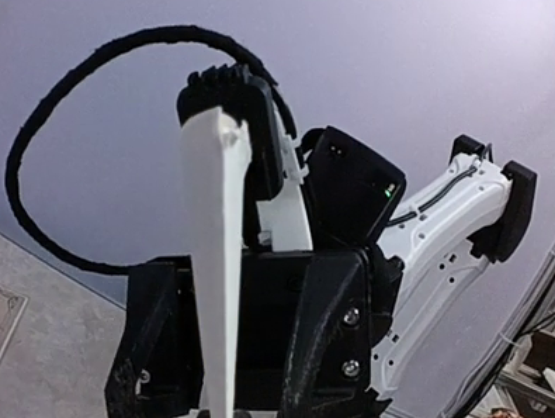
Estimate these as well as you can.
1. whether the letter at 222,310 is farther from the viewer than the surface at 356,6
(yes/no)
no
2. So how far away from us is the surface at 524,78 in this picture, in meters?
0.657 m
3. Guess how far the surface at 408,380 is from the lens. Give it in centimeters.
77.8 cm
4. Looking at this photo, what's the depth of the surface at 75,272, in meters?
0.740 m
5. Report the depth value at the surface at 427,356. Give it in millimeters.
767 mm
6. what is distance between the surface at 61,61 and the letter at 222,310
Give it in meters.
0.752 m
